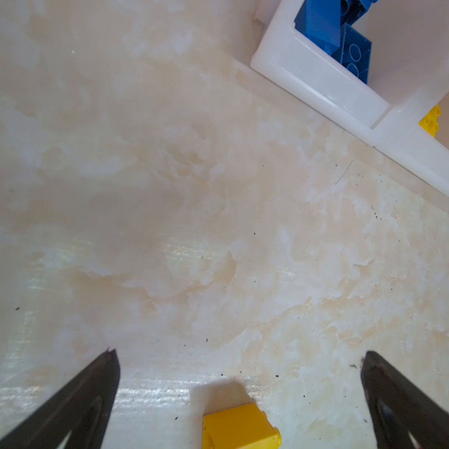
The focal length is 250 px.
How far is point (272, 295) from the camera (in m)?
0.19
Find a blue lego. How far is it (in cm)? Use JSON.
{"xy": [318, 16], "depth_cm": 17.4}
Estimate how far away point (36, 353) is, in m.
0.13
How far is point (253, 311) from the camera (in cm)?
18.4
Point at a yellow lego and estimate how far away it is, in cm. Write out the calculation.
Position in the image: (238, 427)
Endpoints: (203, 426), (271, 426)
Size in pixels = 271 - 203 = 68 px
Real size ≈ 4.3 cm
Distance = focal length · real size / size in pixels = 250 · 4.3 / 68 = 15.8 cm
